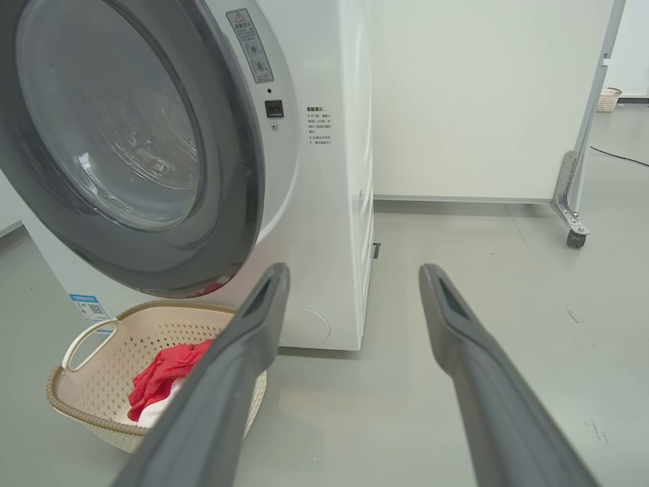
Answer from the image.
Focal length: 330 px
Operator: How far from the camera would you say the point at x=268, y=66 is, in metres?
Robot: About 0.415 metres
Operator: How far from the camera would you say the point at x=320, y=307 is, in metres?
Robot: About 0.579 metres
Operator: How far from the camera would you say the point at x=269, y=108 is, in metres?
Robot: About 0.439 metres
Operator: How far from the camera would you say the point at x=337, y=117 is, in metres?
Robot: About 0.413 metres
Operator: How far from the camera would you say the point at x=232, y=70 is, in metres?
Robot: About 0.306 metres
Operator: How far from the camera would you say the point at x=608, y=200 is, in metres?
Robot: About 1.116 metres
